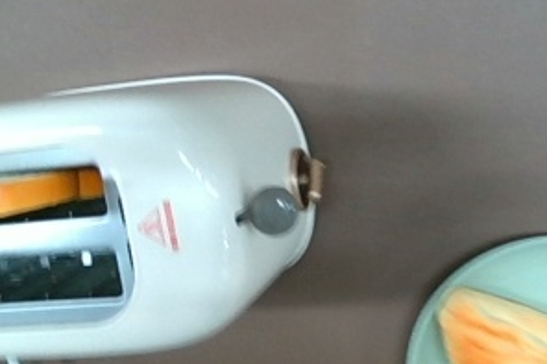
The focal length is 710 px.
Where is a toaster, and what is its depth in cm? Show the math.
Position in the image: (141, 265)
Edge pixels: (63, 93), (97, 355)
Apparent span = sqrt((97 - 63)**2 + (355 - 93)**2) = 264 px
True span ~ 13.0 cm
Depth = focal length * true span / apparent span = 710 * 13.0 / 264 = 35.0 cm
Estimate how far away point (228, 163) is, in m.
0.34
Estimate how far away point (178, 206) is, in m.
0.33
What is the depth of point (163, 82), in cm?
47.5
